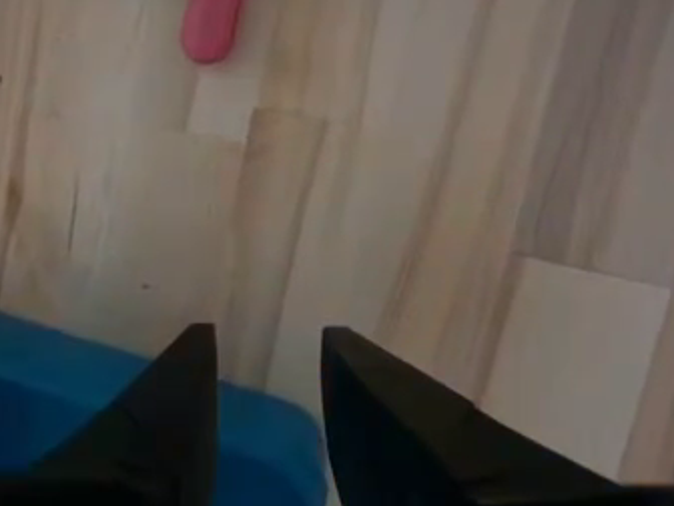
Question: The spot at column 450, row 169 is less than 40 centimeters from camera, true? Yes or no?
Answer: yes

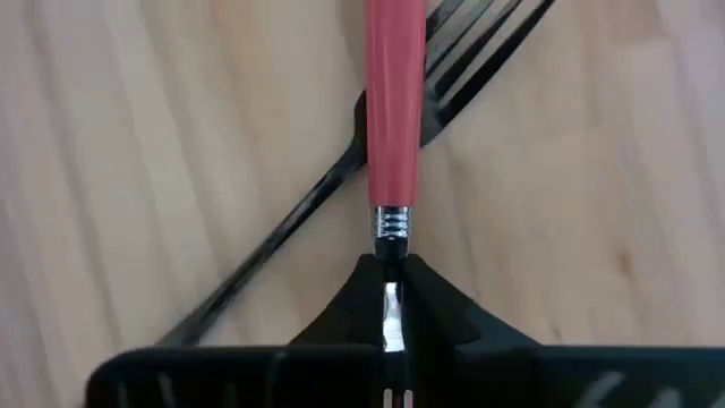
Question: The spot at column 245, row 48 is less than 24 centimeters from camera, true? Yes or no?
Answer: yes

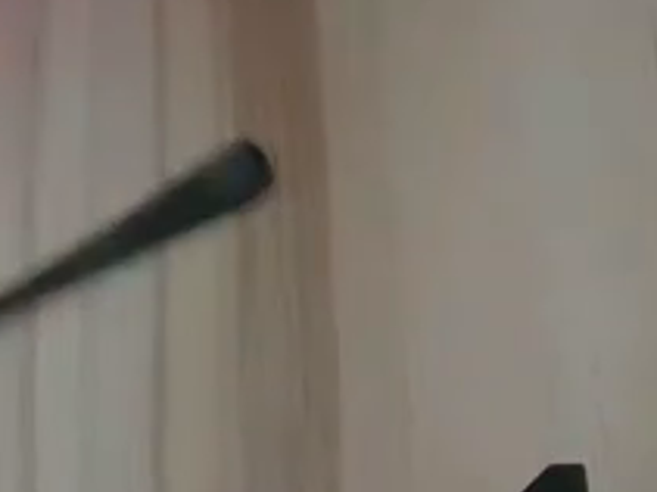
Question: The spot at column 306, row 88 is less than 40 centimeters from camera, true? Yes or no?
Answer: yes

